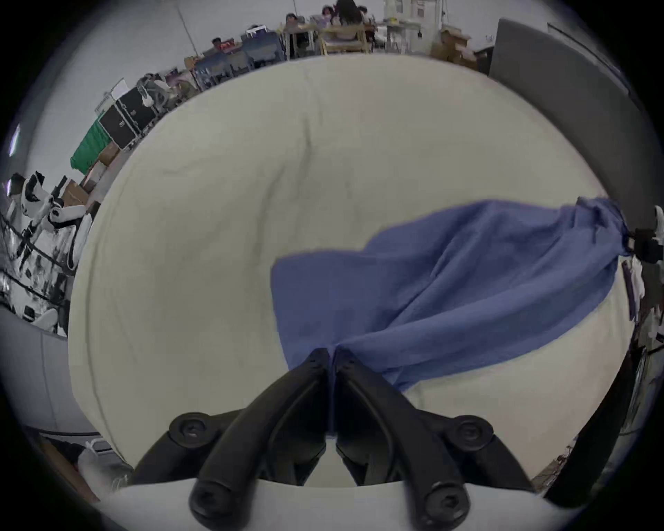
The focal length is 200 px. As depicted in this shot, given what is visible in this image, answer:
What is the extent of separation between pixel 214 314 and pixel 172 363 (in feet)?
0.302

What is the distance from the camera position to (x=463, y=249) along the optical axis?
0.139 meters

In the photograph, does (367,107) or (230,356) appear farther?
(367,107)

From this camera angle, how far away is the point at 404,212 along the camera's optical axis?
0.191 m

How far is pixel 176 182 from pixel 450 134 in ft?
1.636

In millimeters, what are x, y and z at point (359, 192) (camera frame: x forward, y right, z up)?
(207, 30, 82)

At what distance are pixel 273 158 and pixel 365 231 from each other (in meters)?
0.181

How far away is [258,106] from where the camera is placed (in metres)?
0.353

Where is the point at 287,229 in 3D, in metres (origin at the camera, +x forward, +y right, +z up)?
(0.199, -0.046, 0.039)

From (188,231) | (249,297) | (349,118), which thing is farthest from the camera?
(349,118)

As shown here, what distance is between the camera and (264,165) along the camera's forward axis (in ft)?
0.806

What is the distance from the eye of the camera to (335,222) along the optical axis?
0.643 feet

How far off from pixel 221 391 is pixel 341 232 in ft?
0.661

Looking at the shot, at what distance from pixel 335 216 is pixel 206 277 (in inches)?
6.12

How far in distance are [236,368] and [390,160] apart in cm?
29.3

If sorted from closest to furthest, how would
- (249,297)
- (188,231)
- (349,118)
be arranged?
(249,297)
(188,231)
(349,118)

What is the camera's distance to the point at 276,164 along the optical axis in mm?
242

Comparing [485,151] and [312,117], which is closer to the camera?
[485,151]

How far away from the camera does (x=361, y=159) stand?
229 millimetres

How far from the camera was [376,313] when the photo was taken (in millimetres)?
139

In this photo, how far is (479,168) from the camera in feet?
0.694

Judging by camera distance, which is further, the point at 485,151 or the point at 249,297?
the point at 485,151

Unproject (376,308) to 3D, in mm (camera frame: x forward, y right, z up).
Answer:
(139, 32, -31)
